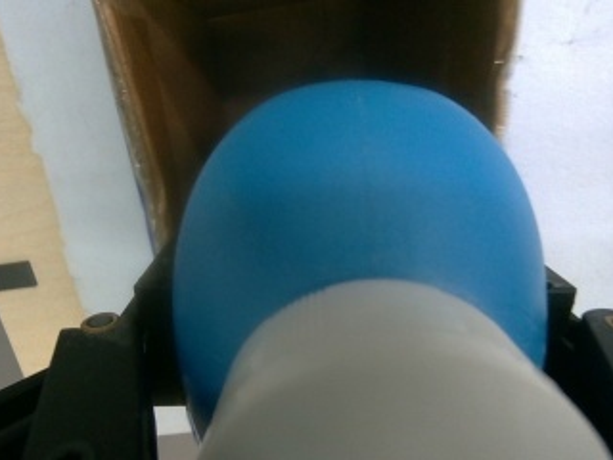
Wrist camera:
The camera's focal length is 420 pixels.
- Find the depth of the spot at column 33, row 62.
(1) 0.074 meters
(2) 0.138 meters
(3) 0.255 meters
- 3
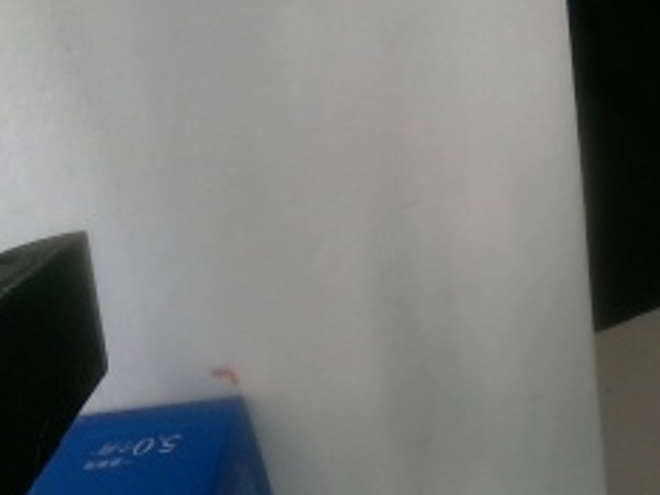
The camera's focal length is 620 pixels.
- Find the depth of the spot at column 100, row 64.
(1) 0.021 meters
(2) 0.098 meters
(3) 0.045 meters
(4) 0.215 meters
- 4
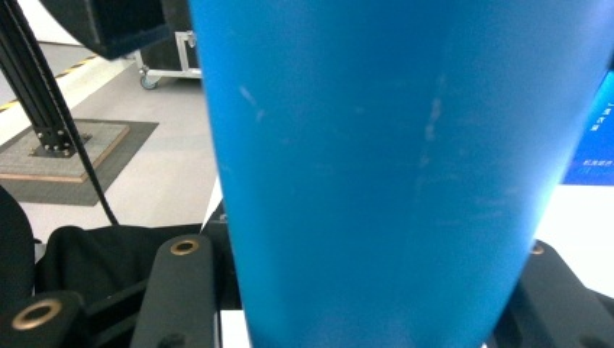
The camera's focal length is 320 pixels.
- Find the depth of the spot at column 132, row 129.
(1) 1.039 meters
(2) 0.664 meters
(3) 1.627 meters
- 3
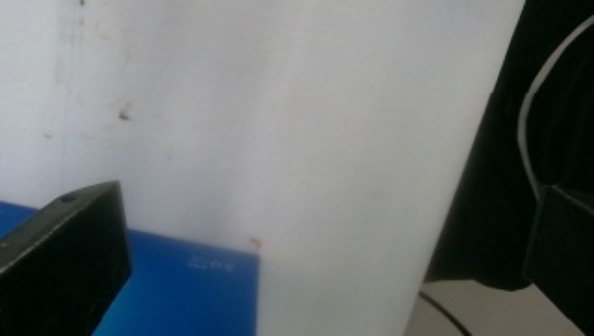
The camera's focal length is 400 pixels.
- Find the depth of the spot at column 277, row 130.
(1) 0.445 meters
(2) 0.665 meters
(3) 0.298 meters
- 3
